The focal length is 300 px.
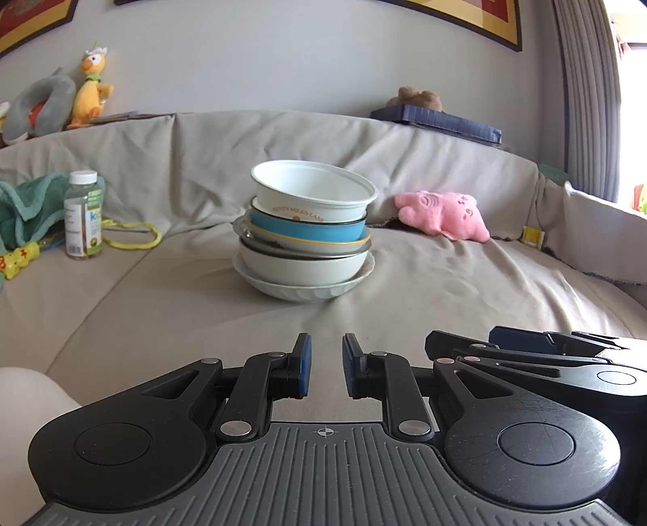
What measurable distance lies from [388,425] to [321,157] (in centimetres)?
70.2

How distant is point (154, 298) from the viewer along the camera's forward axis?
350 millimetres

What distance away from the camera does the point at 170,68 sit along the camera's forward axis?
74.0 cm

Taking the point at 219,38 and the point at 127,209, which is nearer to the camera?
the point at 127,209

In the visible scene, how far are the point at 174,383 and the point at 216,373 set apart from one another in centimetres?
1.4

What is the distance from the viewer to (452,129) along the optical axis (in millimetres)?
722

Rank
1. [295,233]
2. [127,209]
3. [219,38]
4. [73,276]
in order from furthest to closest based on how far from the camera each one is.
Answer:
[219,38] > [127,209] > [73,276] > [295,233]

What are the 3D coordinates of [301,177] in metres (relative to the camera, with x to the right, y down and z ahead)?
(-0.032, -0.119, 0.389)

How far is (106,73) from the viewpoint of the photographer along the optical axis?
0.68m

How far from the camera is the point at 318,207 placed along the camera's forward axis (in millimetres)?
308

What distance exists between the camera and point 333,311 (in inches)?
13.53

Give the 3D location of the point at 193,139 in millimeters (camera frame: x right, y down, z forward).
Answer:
(-319, -309, 637)

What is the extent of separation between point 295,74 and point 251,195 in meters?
0.47

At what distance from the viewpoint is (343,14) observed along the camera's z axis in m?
0.77

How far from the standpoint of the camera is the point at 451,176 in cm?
76.8

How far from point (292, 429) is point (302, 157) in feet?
2.29

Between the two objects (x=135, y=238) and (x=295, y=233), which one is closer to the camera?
(x=295, y=233)

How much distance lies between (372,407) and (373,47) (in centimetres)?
106.7

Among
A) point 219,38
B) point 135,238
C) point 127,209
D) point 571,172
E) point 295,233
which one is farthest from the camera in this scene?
point 571,172

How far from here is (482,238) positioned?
68.3 cm

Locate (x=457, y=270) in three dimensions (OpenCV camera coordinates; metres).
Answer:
(0.227, 0.006, 0.485)

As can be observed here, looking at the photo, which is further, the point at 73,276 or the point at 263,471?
the point at 73,276

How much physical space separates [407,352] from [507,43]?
1392mm
